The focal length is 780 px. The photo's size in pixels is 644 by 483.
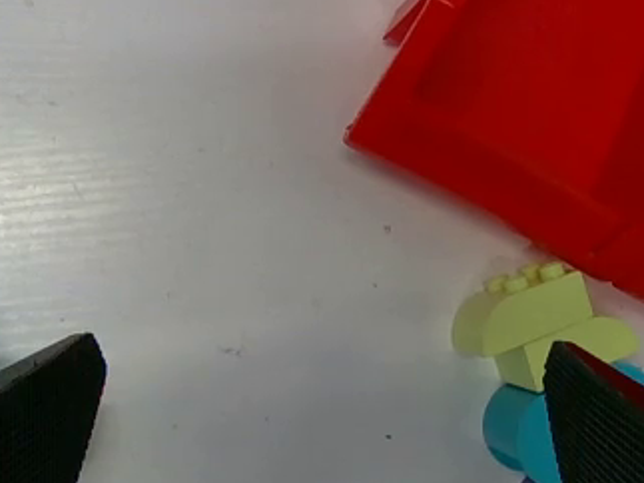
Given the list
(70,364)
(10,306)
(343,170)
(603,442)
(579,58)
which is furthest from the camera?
(579,58)

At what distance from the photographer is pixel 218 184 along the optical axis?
0.296 metres

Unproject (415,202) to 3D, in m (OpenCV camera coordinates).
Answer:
(0.038, -0.015, 0.312)

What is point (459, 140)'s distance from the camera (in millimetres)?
272

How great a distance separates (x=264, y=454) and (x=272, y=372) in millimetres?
31

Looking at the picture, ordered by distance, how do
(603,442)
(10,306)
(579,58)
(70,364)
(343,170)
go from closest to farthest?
(603,442) → (70,364) → (10,306) → (343,170) → (579,58)

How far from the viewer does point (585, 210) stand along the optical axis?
28.1 cm

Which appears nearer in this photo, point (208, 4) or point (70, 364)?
point (70, 364)

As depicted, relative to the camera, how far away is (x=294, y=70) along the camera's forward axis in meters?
0.304

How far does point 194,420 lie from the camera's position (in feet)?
0.951

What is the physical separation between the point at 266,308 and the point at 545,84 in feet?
0.487

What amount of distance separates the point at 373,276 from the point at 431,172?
5.0 cm

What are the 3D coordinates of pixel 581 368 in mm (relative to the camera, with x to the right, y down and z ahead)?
(43, 21, 128)

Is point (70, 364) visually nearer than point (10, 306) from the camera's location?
Yes

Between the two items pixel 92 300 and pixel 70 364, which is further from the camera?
pixel 92 300

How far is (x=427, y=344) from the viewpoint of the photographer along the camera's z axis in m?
0.310

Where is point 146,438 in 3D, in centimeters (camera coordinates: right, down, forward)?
(-6.4, 7.2, 28.6)

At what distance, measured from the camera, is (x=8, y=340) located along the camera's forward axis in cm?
27.8

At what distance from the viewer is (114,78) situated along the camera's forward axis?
0.290 m

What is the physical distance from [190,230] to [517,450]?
0.146m

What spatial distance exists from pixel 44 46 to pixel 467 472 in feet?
0.751

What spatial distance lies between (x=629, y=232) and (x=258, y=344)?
143 mm

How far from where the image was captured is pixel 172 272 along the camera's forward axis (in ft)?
0.954
